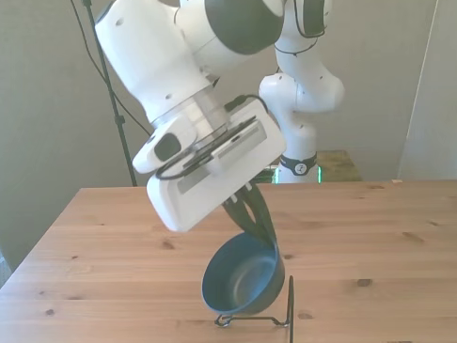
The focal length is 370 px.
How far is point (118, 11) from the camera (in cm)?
37.6
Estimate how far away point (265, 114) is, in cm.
48.7
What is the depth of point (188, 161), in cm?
42.2
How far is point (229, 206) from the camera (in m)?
0.469
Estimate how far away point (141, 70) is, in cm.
39.2
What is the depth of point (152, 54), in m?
0.387
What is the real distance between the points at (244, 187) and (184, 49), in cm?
17.7
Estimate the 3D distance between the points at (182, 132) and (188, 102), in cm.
3.2
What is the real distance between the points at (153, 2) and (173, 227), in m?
0.246
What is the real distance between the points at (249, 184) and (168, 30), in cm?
20.2
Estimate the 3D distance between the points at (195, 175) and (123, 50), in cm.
15.2
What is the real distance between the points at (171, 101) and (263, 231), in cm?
20.3
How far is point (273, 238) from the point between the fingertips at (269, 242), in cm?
1.3
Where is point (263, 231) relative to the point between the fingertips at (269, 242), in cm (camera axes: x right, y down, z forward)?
-0.9, -1.7, -1.8
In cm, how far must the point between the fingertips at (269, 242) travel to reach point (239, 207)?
7.4
